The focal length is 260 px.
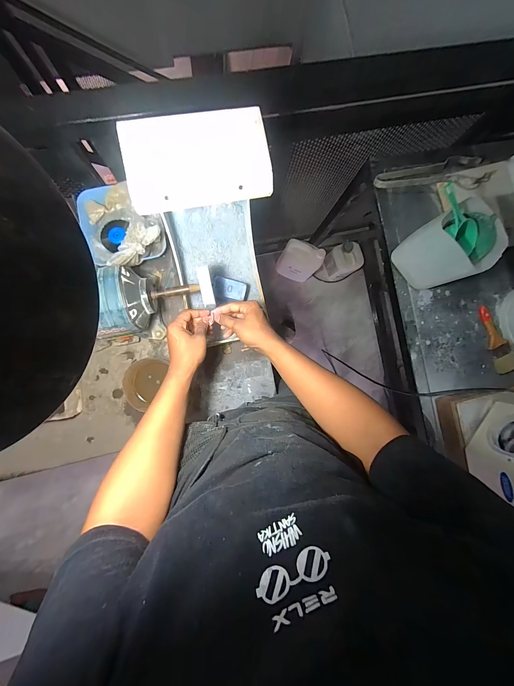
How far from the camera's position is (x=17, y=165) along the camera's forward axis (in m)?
0.10

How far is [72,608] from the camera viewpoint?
0.23m

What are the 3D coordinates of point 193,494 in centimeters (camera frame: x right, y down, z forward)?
(-7.5, 18.0, 30.9)

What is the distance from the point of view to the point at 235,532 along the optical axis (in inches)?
10.16

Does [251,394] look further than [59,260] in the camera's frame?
Yes

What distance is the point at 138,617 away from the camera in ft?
0.63

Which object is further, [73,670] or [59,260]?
[73,670]

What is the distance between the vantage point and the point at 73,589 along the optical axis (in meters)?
0.25

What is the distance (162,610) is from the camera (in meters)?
0.20

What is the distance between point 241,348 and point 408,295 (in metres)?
0.49

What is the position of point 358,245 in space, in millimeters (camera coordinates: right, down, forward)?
(489, -467, 1251)

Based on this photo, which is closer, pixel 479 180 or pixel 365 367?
pixel 479 180

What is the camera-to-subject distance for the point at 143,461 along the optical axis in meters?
0.38

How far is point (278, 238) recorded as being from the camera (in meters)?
1.19

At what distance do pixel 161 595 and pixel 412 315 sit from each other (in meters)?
0.78

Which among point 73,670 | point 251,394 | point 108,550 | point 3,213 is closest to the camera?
point 3,213

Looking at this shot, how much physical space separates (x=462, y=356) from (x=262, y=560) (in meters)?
0.79

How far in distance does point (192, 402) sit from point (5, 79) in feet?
7.68

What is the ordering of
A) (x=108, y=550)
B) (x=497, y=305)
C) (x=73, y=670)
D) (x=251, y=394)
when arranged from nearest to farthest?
(x=73, y=670)
(x=108, y=550)
(x=251, y=394)
(x=497, y=305)

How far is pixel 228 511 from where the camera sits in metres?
0.29

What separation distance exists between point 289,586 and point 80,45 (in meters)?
2.14

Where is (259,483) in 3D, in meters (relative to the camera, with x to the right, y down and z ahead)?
(0.003, 0.164, 0.305)

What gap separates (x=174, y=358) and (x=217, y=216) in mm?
365
